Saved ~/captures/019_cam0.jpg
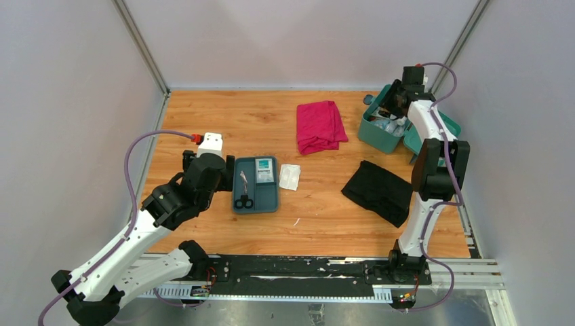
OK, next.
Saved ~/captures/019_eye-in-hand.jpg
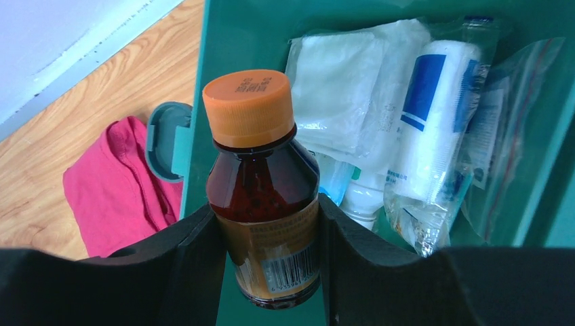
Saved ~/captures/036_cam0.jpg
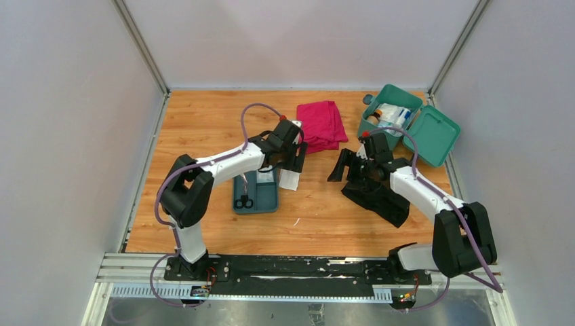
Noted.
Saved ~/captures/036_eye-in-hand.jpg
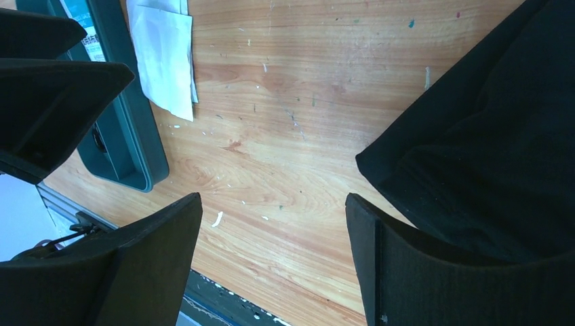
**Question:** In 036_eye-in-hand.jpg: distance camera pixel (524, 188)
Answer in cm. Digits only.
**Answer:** 12.1

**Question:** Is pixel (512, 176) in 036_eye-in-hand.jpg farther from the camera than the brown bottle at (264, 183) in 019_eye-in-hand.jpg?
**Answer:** yes

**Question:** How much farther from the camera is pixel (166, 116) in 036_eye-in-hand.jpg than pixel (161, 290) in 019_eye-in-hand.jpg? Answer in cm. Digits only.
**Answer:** 22.7

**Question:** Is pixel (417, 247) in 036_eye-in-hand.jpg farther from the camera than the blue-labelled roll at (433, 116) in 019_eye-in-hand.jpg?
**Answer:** no

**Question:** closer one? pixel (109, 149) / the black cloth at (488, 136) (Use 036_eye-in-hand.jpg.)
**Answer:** black cloth at (488, 136)

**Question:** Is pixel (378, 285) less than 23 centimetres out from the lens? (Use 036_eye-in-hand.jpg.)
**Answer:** yes

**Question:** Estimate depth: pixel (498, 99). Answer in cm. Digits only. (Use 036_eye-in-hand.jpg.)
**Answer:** 11.5

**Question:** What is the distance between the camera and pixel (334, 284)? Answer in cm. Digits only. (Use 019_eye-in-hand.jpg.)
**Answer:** 9.2

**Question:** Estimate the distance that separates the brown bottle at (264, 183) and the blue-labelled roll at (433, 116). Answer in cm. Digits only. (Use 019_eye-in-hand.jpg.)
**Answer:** 10.3

